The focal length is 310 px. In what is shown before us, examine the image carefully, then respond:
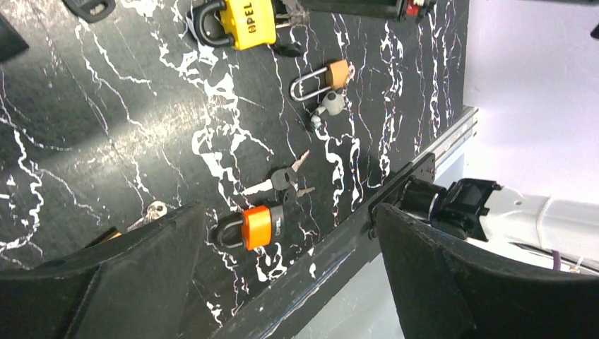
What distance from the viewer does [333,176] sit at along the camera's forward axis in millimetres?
404

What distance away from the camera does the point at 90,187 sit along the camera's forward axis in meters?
0.22

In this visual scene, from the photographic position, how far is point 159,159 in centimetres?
24.8

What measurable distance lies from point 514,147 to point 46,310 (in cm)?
79.1

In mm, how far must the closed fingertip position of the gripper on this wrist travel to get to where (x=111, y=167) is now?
155

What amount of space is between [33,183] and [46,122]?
0.04m

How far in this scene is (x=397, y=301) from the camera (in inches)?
4.77

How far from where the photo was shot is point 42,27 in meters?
0.18

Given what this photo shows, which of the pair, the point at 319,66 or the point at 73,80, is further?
the point at 319,66

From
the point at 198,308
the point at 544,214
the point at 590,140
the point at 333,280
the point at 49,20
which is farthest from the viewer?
the point at 590,140

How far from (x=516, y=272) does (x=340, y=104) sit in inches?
11.52

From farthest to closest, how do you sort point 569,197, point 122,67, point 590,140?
point 569,197, point 590,140, point 122,67

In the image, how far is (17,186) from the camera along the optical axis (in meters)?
0.19

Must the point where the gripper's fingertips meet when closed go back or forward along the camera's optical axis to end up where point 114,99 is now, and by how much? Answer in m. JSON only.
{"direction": "forward", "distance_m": 0.066}

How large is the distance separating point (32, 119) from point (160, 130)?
7.9 cm

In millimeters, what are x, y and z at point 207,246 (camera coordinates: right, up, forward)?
(-86, -74, 302)

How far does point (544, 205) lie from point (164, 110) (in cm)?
44.7

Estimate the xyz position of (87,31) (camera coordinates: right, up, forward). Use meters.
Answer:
(-0.133, 0.091, 0.195)

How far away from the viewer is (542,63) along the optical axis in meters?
0.53

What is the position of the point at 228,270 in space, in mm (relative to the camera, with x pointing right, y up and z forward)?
(-71, -106, 328)

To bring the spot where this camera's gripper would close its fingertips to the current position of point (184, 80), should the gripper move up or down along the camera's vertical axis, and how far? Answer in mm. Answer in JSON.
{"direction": "up", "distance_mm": 92}

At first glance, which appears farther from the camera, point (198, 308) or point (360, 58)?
point (360, 58)

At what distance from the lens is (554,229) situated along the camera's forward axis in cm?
36.0

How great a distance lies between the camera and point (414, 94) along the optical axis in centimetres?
48.3

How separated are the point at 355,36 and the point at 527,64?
40.4 cm

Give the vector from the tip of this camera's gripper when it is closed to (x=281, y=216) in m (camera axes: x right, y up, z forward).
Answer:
(-0.011, -0.029, 0.178)

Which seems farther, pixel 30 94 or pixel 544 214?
pixel 544 214
